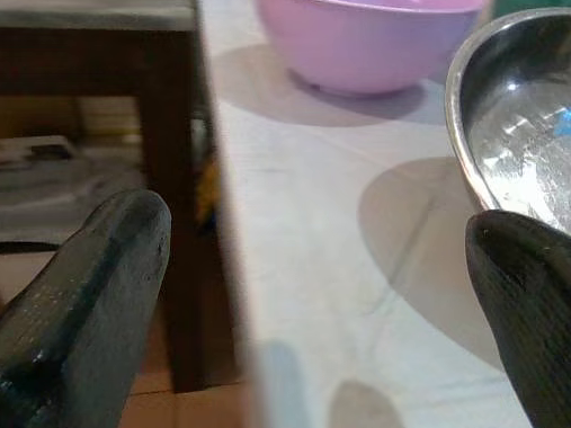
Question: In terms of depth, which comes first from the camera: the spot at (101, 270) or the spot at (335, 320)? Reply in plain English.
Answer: That's the spot at (101, 270).

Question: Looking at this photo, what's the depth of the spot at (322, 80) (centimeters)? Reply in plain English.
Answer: Estimated at 27.3 cm.

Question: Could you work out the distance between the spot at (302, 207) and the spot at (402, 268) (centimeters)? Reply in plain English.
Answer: Estimated: 5.0 cm.

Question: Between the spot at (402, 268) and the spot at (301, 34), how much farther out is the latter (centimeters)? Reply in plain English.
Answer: 7.5 cm farther.

